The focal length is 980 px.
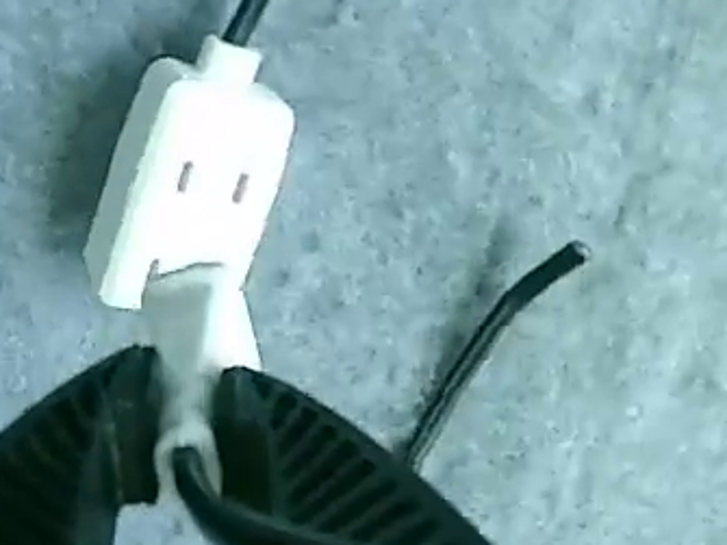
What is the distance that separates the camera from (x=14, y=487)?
3.78 inches

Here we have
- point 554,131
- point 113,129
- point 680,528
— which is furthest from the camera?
point 680,528

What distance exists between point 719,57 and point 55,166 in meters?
0.15

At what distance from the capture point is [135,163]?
0.591ft

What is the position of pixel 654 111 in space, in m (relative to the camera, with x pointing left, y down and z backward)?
(-0.067, -0.037, -0.232)

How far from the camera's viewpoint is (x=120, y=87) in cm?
19.6

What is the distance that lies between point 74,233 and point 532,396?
12.3 cm

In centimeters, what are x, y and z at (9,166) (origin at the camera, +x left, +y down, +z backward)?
(7.4, -2.2, -19.7)

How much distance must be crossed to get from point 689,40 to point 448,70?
0.06m

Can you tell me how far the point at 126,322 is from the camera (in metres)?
0.22

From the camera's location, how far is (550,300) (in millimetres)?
247

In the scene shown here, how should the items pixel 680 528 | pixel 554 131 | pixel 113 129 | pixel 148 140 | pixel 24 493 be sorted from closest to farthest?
pixel 24 493, pixel 148 140, pixel 113 129, pixel 554 131, pixel 680 528

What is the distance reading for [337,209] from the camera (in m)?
0.22

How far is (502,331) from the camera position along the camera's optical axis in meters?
0.24

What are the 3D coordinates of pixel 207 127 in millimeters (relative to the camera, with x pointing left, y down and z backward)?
(29, -27, -181)

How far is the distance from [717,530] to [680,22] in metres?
0.15

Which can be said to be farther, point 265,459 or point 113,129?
point 113,129

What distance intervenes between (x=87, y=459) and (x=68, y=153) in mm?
113

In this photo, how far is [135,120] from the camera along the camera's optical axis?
0.598 ft

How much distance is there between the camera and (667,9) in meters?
0.22

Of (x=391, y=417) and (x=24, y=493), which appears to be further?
(x=391, y=417)

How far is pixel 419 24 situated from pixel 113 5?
6.5cm
